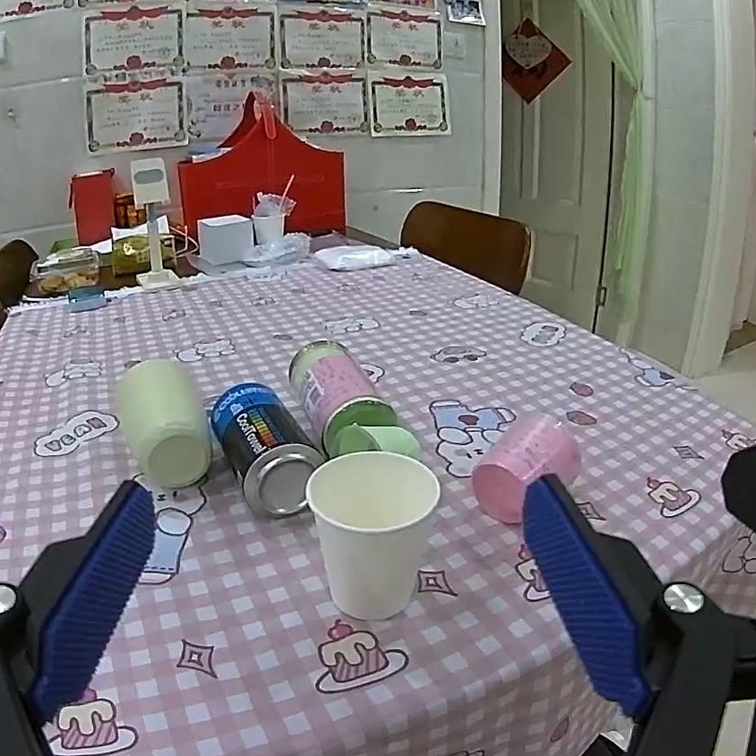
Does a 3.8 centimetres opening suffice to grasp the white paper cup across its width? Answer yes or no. no
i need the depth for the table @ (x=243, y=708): Around 24.4 centimetres.
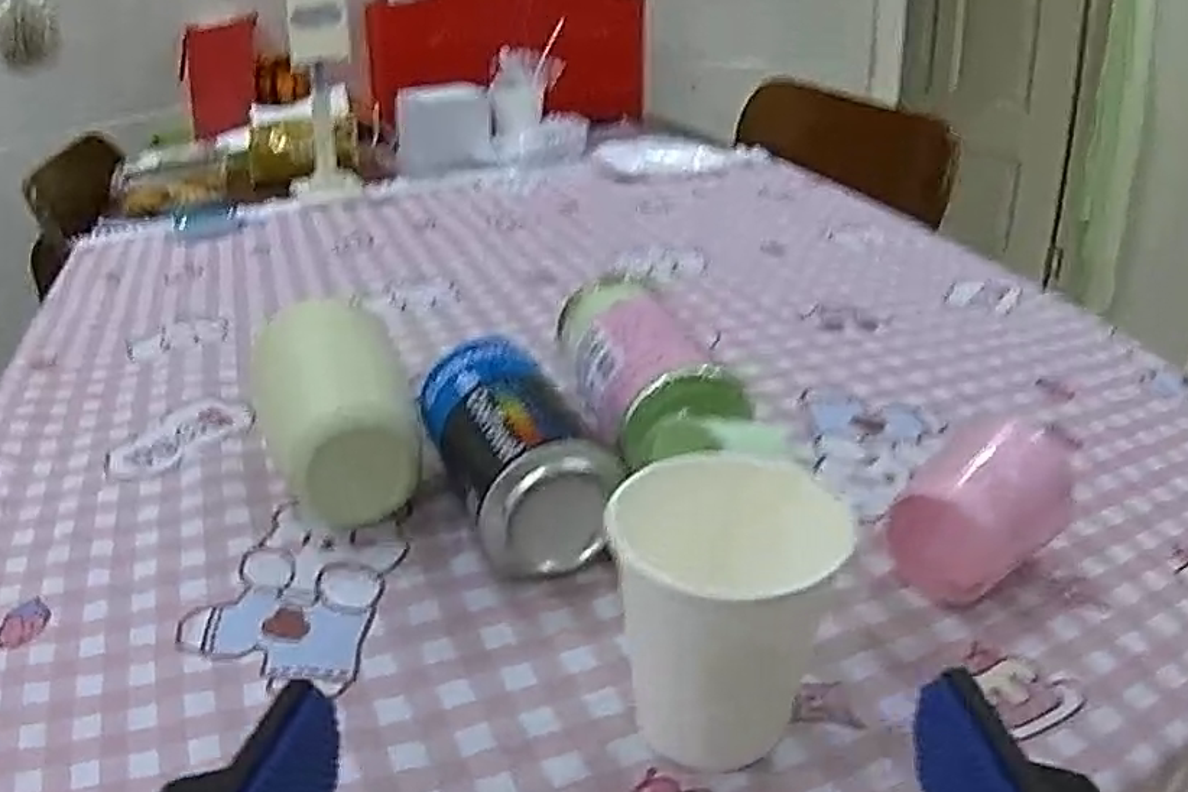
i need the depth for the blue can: Around 33.5 centimetres.
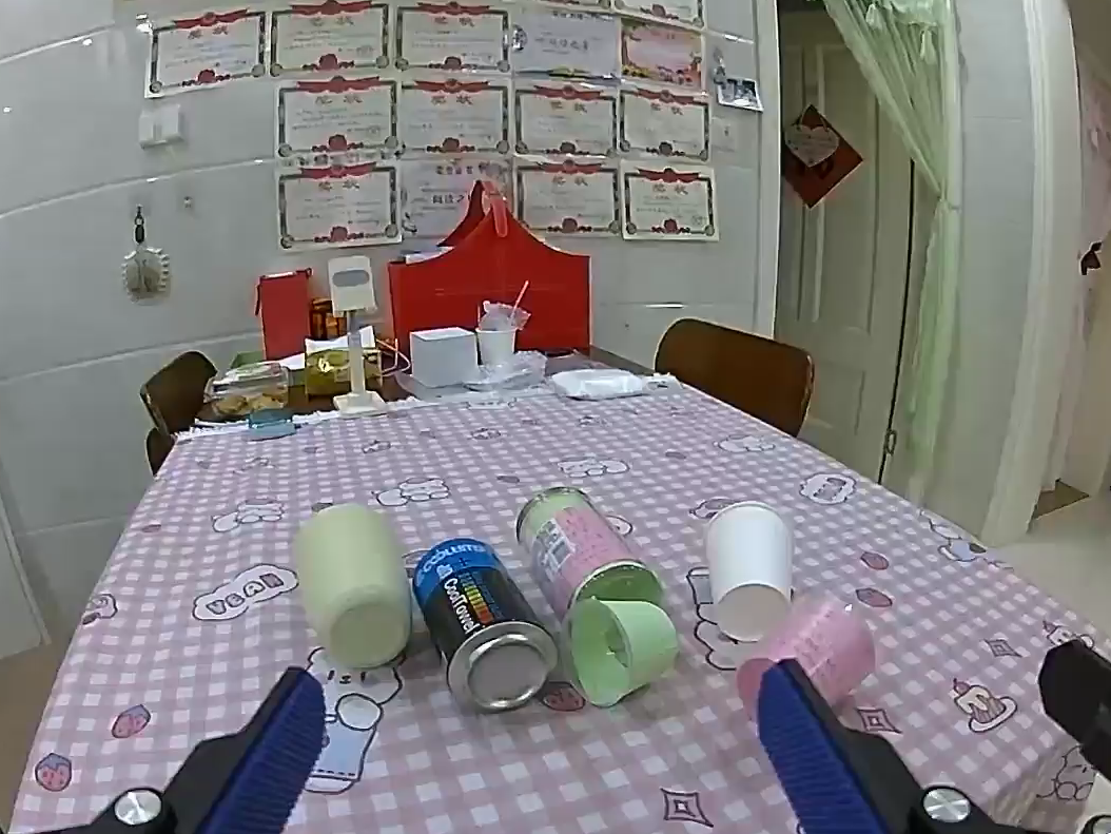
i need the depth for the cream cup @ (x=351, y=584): Around 38.3 centimetres.
